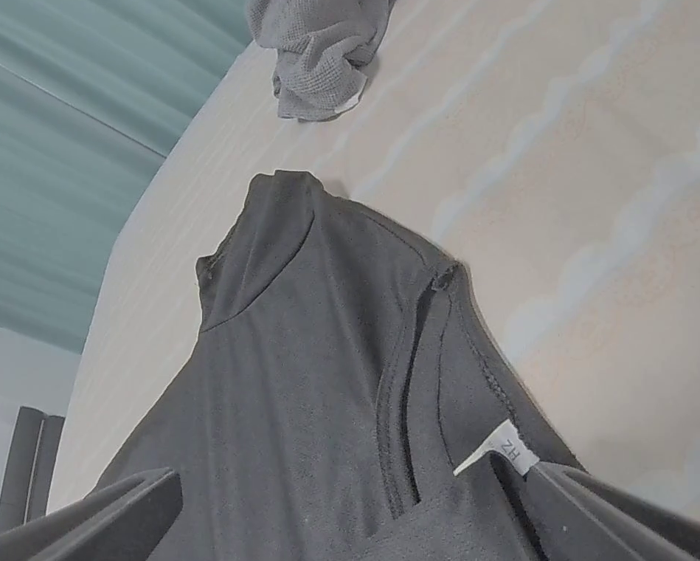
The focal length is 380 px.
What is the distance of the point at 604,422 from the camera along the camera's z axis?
108 millimetres

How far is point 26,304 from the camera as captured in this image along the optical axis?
188.9cm

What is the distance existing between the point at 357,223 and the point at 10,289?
8.319ft

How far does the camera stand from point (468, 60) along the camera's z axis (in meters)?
0.23

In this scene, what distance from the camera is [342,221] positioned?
9.31 inches

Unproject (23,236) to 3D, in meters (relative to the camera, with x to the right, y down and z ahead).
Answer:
(-1.696, -0.234, 1.600)

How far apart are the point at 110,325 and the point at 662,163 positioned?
0.94m

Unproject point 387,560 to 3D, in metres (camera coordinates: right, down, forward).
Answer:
(0.015, 0.112, 0.131)

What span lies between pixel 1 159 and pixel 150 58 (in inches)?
34.25

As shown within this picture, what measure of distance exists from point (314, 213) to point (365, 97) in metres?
0.14

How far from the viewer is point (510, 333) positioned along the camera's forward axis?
14.6 cm

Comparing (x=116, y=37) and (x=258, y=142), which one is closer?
(x=258, y=142)

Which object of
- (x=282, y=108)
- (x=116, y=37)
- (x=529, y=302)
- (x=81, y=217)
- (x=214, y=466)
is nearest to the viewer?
(x=529, y=302)

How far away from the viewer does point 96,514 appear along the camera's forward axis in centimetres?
6.0

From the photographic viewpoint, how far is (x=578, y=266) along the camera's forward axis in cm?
13.6

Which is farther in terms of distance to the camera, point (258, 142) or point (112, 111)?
point (112, 111)

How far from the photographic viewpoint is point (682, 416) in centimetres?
9.0

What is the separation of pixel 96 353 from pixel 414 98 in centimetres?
87.1

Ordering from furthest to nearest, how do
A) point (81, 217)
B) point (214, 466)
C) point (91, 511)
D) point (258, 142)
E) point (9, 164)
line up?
point (81, 217), point (9, 164), point (258, 142), point (214, 466), point (91, 511)

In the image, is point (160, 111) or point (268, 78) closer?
point (268, 78)

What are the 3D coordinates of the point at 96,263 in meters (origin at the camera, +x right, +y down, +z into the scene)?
(-1.378, -0.098, 1.844)

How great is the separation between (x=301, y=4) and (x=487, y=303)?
0.33 m

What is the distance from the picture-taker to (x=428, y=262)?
183mm
